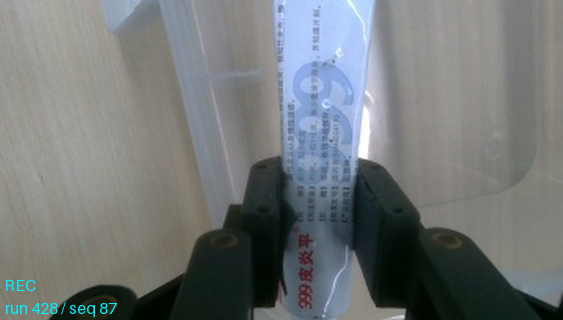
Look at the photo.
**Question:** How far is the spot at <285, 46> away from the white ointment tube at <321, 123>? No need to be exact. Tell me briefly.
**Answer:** 2 cm

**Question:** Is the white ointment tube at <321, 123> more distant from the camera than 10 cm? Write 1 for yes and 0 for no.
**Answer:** 0

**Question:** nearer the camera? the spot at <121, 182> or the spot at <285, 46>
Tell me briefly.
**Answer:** The spot at <285, 46> is closer.

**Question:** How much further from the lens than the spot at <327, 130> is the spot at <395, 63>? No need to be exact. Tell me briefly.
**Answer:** Approximately 11 cm.

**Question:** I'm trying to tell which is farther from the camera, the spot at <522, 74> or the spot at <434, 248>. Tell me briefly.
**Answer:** That's the spot at <522, 74>.

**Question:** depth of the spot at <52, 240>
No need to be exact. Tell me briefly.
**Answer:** 21 cm, roughly.

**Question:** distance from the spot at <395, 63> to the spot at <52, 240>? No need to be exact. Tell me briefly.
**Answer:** Estimated: 23 cm.

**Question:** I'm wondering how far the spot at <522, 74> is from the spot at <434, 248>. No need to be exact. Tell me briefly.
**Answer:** It comes to 19 cm.

